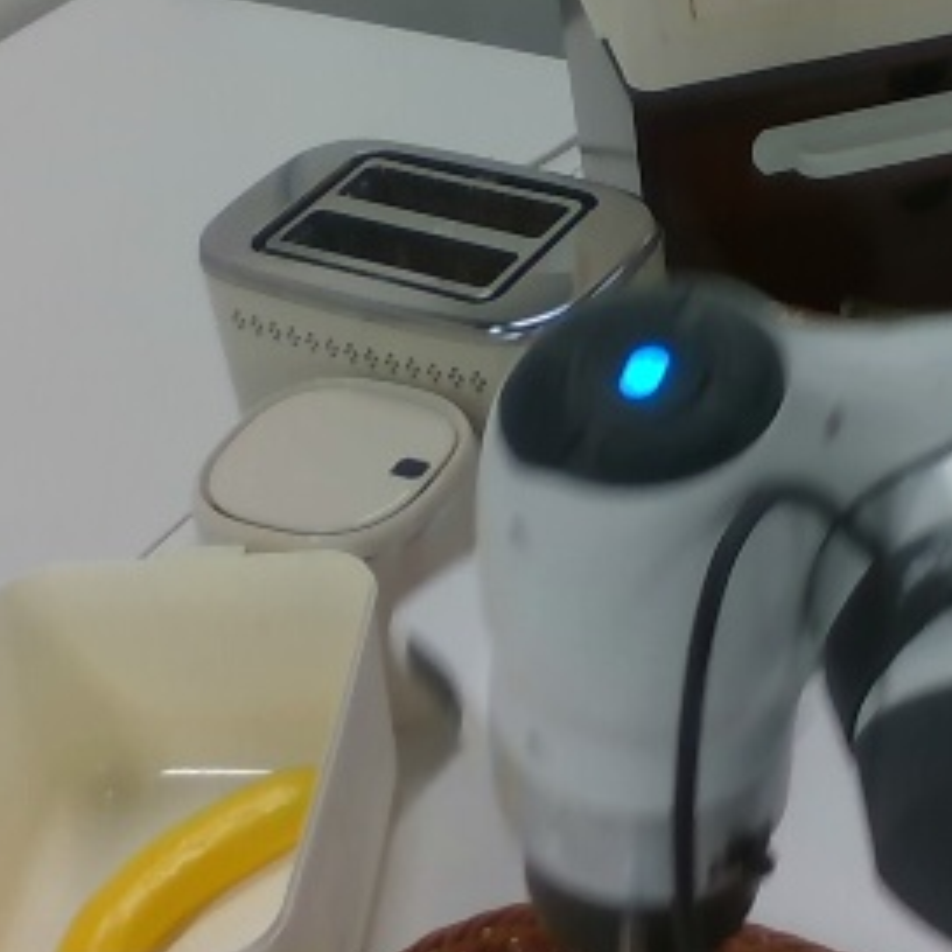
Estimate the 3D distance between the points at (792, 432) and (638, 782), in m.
0.119
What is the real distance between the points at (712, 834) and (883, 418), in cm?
13.7
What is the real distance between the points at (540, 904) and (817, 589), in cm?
16.2
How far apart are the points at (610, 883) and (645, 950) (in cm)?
5.0
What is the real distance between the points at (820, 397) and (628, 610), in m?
0.068
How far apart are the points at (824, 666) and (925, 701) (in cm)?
9.0
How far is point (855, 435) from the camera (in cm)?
51.9
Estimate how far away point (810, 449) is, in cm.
50.8
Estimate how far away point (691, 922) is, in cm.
62.3
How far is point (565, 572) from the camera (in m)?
0.503
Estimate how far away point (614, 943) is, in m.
0.628
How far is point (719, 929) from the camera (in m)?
0.636
